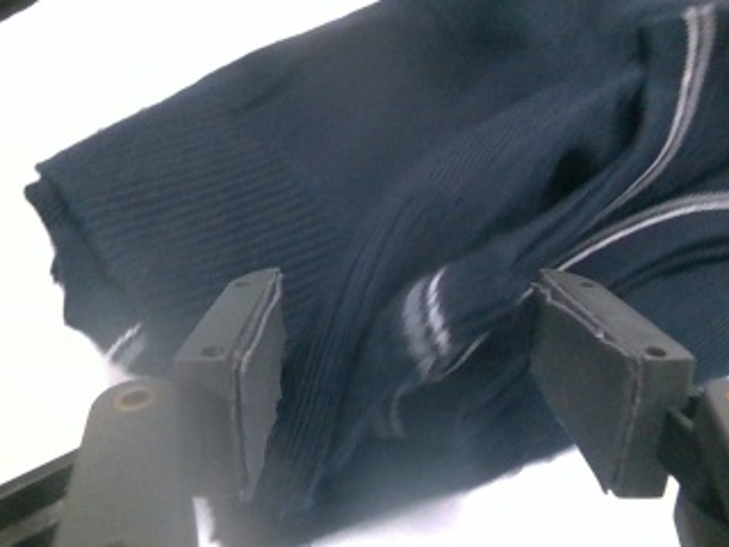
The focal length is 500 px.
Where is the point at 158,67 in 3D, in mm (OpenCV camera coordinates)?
(-119, -119, 283)

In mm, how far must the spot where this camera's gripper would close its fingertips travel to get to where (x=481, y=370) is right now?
26

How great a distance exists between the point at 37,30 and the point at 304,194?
25.7 centimetres

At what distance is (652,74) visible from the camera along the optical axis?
0.465ft

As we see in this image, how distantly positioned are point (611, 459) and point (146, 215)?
146 millimetres

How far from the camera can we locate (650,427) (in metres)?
0.07

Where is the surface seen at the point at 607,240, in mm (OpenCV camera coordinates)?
(67, -9, 135)

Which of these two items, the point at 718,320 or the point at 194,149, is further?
the point at 194,149

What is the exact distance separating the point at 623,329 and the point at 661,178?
84mm

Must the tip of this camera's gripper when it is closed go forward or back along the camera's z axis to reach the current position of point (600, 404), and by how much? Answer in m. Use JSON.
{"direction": "back", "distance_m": 0.033}

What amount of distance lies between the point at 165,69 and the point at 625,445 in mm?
296

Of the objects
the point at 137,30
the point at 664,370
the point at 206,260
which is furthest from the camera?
the point at 137,30

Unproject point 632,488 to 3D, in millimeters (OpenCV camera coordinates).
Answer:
(42, 34, 77)

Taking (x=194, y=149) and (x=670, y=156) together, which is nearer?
(x=670, y=156)

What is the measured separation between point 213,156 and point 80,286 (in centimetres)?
6.0

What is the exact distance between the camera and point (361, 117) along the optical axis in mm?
183

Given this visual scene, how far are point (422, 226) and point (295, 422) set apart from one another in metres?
0.06

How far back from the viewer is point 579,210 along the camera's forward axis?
12.6cm

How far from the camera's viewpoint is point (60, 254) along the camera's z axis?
0.16 metres

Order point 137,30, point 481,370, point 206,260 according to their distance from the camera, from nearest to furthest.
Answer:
point 481,370 < point 206,260 < point 137,30

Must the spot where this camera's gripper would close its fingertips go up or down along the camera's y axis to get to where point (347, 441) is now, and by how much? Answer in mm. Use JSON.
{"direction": "down", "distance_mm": 33}

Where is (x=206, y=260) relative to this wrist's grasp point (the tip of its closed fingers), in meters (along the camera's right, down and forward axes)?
(-0.059, -0.010, 0.044)

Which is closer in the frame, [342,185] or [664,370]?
[664,370]

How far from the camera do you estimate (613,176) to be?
129 millimetres

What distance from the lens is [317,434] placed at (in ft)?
0.38

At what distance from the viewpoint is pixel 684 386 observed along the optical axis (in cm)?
7.1

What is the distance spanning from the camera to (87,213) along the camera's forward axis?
0.15 metres
